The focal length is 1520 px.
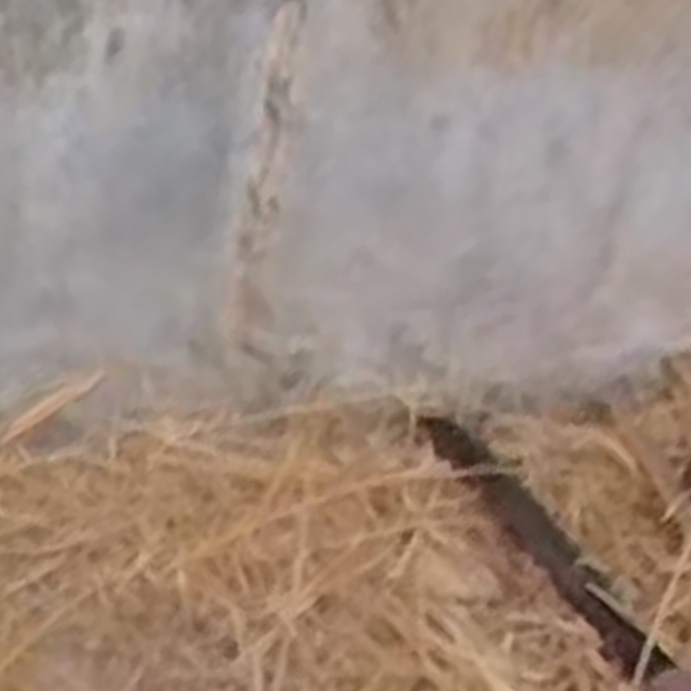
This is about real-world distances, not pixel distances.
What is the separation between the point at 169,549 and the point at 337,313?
226mm

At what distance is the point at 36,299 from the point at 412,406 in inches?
12.66

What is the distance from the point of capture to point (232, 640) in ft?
3.339

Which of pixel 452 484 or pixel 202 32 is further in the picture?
pixel 452 484

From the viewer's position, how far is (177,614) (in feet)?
3.382

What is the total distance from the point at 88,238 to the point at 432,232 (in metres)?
0.259

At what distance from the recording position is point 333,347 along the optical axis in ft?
3.835

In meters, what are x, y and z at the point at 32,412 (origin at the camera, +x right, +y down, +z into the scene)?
(-0.228, 0.049, 1.098)

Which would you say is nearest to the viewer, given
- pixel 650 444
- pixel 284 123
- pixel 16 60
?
pixel 16 60

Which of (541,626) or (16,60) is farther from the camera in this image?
(541,626)

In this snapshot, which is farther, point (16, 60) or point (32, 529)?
point (32, 529)

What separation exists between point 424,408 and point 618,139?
0.259m

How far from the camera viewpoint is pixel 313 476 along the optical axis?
3.758 ft

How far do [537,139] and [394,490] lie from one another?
0.276 metres

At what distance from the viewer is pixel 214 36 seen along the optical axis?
3.243 feet

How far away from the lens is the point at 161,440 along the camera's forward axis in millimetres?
1115

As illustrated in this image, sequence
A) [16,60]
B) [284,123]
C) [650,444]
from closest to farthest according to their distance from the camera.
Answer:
[16,60]
[284,123]
[650,444]

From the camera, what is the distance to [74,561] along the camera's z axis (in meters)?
1.048

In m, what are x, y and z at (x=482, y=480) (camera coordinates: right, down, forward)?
(0.103, 0.102, 1.147)

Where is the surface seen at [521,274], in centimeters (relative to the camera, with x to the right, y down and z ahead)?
(13.5, -5.4, 117.7)

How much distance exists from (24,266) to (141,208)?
0.090m

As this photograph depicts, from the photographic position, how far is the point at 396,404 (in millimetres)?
1208

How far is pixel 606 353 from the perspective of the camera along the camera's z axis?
126.1cm
